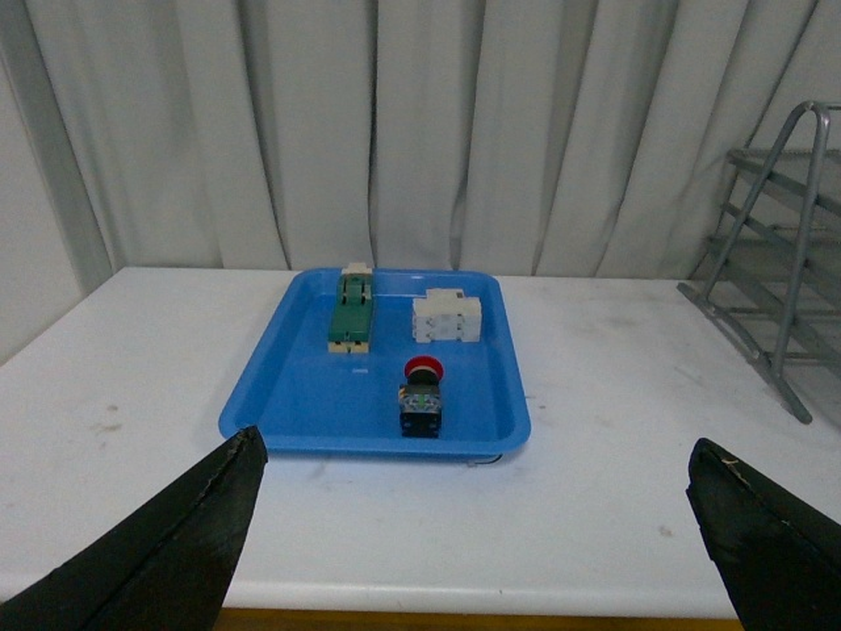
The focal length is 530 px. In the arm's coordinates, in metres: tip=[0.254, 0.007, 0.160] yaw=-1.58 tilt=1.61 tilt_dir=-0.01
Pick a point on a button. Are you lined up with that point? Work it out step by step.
Button: at (423, 392)
Where the gripper would land if lowered vertically: below the image
Offset right in the image ≈ -0.001 m
Offset up in the image ≈ 0.304 m
Image right, in the arm's axes = (cos(yaw), sin(yaw)) = (cos(-1.58), sin(-1.58)) = (-0.009, -1.000)
Image up, in the arm's axes = (-sin(yaw), cos(yaw)) = (1.000, -0.009)
Move = offset right · image right + offset up · image up = -0.001 · (-0.009, -1.000) + 0.304 · (1.000, -0.009) = (0.304, -0.002) m
Target = tip + move = (0.254, 0.007) + (0.304, -0.002) = (0.558, 0.005) m
Distance to move = √(0.304² + (-0.002)²) = 0.304 m
Lined up (within 0.02 m)? 0.304 ≥ 0.02, so no
